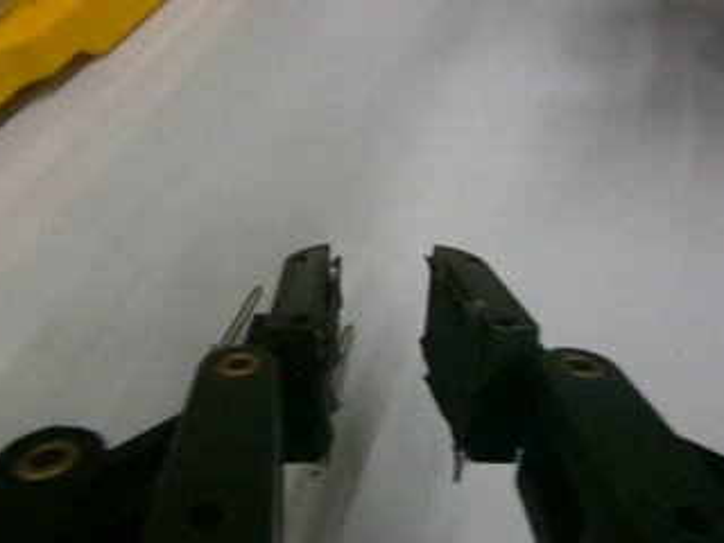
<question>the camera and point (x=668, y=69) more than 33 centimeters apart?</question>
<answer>No</answer>
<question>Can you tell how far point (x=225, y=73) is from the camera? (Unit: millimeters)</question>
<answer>184 millimeters</answer>
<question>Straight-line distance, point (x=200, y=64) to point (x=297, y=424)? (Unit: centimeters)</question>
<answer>15.6 centimeters</answer>
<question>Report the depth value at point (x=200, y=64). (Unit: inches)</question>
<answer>7.3 inches</answer>
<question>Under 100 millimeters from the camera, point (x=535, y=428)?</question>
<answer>Yes</answer>
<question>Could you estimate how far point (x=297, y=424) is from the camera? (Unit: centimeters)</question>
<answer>8.2 centimeters</answer>
